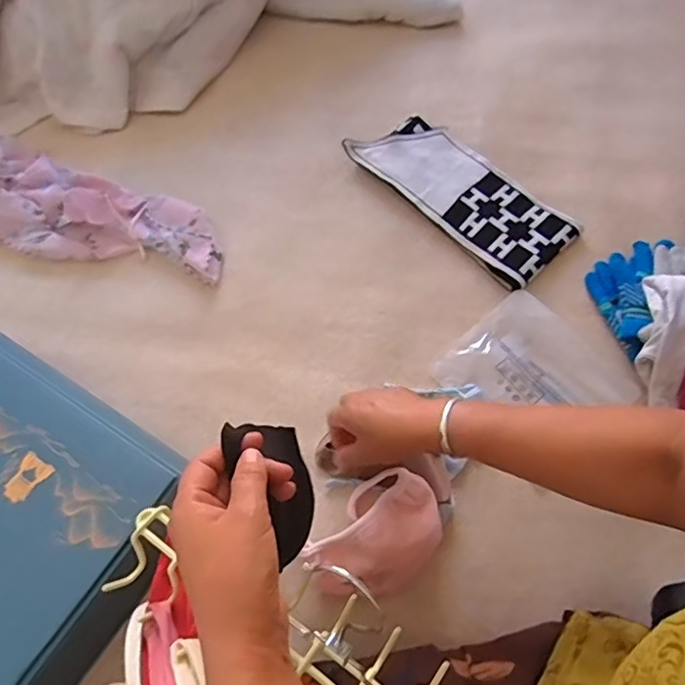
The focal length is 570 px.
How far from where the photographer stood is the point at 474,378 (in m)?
0.636

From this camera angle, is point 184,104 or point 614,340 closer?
point 614,340

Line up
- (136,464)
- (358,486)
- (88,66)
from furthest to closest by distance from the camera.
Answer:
(88,66)
(358,486)
(136,464)

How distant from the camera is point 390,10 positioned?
36.92 inches

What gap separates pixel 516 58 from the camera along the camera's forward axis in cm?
86.4

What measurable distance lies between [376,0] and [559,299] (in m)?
0.596

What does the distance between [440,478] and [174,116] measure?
24.69 inches

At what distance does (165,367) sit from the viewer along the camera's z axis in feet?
2.144

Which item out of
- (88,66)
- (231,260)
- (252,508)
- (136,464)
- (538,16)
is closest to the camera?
(252,508)

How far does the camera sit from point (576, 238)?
708mm

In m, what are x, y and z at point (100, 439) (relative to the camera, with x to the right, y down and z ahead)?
(-0.215, 0.086, 0.500)

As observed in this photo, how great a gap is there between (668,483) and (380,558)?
0.238 m

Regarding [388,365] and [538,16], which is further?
[538,16]

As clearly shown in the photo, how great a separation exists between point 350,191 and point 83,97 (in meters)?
0.428

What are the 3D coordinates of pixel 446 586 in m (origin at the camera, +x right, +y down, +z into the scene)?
(0.102, 0.241, 0.548)

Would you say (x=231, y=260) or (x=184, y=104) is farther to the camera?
(x=184, y=104)

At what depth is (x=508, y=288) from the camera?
68.7 cm

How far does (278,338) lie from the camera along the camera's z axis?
66.7 centimetres

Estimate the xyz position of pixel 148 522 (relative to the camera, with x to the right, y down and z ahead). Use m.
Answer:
(-0.143, 0.133, 0.414)

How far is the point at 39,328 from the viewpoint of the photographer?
677mm

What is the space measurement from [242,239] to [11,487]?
0.393 m

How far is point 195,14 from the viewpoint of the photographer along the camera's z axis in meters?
0.824

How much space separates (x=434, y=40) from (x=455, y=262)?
403 mm
